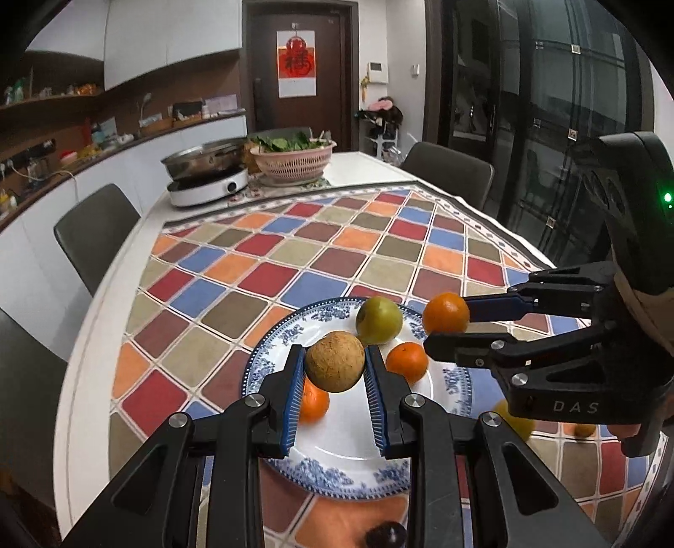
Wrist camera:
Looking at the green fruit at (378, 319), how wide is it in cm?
Around 4.9cm, I'd say.
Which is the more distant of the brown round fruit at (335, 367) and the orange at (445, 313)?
The orange lies farther out.
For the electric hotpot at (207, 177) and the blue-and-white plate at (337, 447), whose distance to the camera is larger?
The farther one is the electric hotpot.
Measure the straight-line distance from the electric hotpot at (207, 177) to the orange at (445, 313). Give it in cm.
roughly 66.9cm
